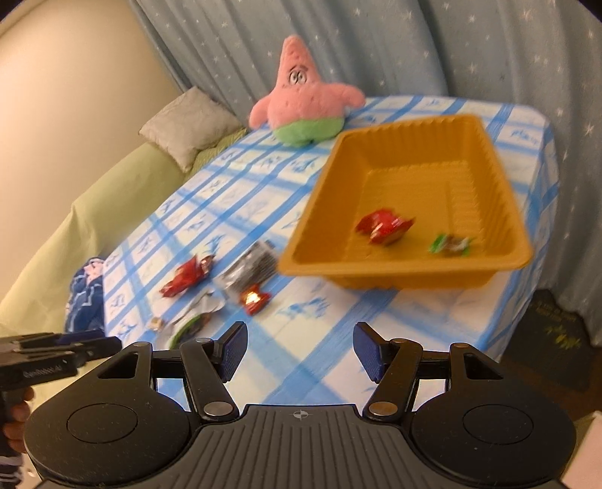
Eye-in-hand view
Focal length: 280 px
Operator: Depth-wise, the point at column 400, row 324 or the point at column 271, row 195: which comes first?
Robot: the point at column 400, row 324
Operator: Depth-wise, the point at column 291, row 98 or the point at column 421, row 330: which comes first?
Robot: the point at column 421, row 330
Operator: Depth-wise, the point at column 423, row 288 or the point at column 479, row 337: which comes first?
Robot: the point at column 479, row 337
